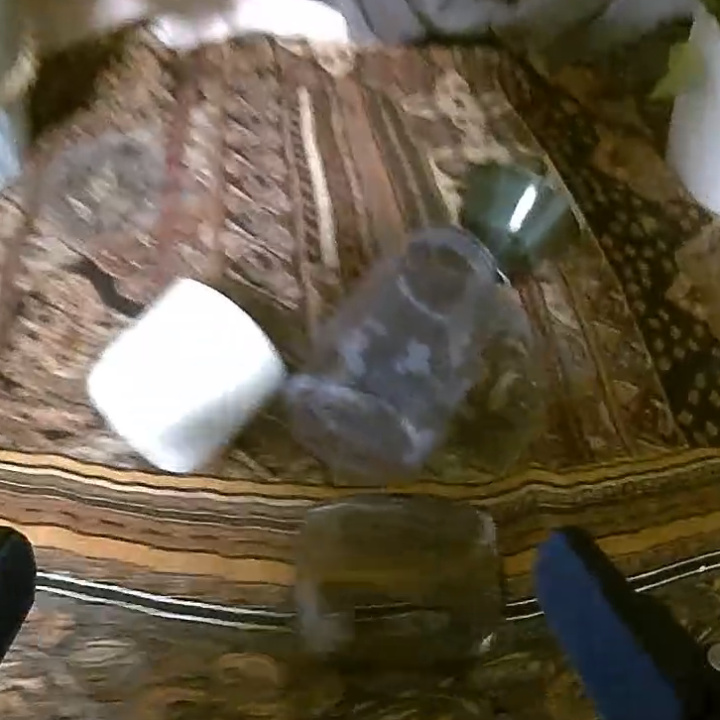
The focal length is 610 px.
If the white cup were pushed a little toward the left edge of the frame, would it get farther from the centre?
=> yes
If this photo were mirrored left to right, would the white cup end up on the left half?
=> no
